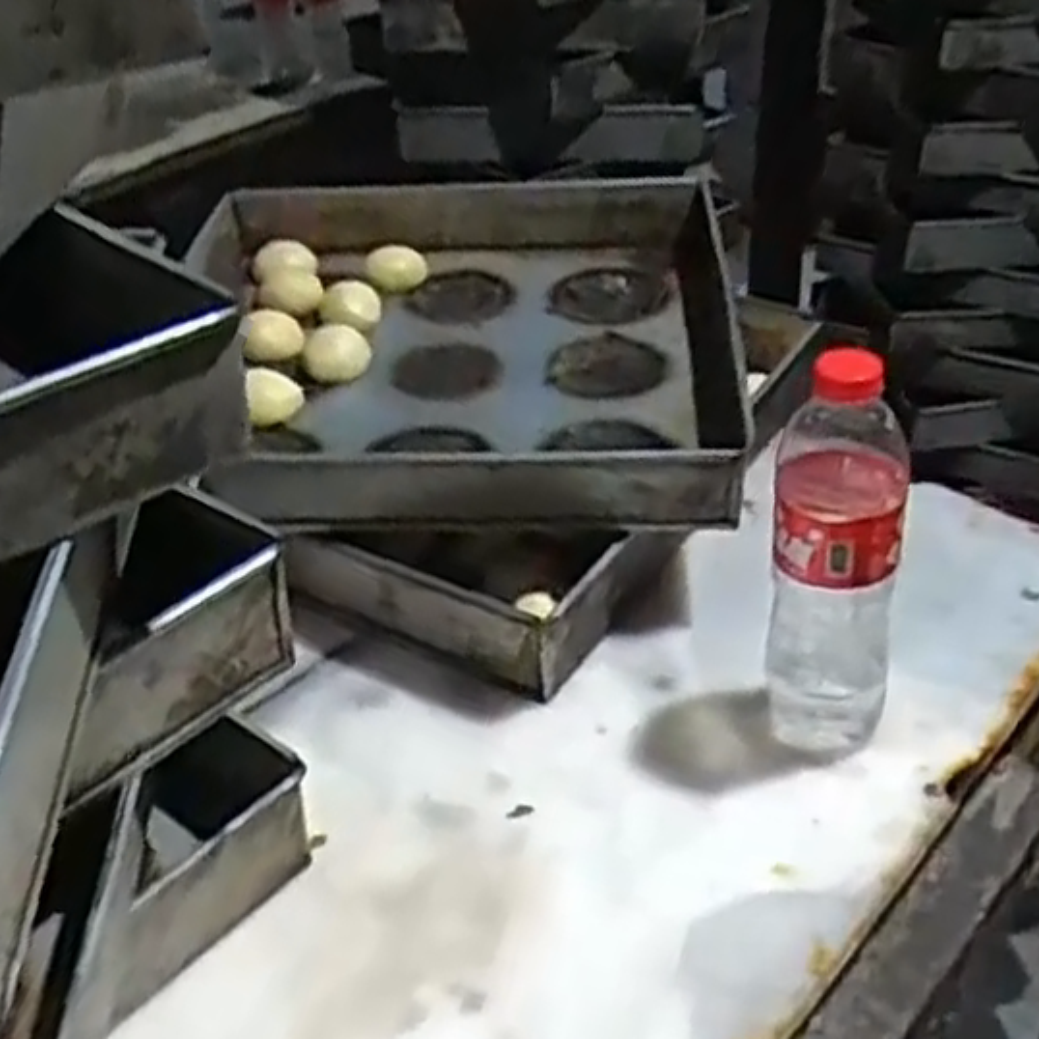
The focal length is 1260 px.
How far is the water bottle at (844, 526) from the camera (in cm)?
65.3
